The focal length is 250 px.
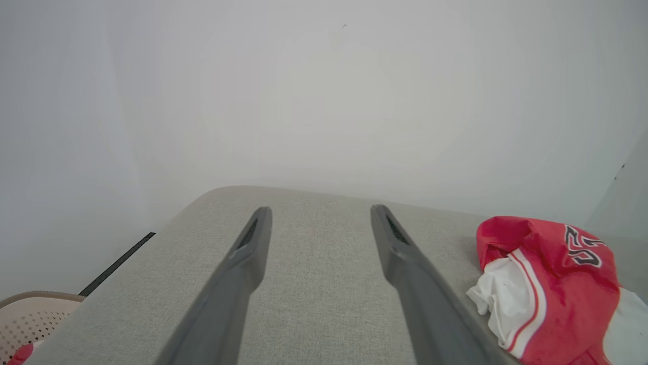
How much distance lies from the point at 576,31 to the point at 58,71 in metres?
1.113

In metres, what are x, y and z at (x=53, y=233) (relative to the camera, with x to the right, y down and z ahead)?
(-0.622, 0.133, 0.545)

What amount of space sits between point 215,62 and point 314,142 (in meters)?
0.298

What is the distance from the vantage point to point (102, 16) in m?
0.547

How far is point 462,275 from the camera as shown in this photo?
1.069ft

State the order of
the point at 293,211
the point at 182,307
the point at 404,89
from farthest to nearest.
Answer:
the point at 404,89
the point at 293,211
the point at 182,307

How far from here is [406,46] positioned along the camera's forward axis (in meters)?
0.538

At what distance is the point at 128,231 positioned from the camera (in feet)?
2.468

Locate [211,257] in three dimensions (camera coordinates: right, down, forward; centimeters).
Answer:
(-15.4, 11.3, 34.4)

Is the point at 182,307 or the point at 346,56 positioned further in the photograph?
the point at 346,56

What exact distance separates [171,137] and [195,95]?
0.142m

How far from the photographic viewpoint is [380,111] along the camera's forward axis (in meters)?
0.599

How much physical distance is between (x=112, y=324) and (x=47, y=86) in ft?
1.749

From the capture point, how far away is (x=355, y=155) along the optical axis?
650 millimetres

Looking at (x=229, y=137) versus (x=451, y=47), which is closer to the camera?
(x=451, y=47)

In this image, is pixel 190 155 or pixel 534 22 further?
pixel 190 155

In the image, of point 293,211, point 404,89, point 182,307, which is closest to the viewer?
point 182,307

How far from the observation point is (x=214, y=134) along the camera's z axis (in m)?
0.652

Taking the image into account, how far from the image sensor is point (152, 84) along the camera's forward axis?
606 mm

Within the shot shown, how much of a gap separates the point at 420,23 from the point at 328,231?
1.553ft

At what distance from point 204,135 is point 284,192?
302mm

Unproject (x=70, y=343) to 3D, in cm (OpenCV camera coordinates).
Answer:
(-25.3, 16.8, 23.1)

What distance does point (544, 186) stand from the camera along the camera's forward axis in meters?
0.653
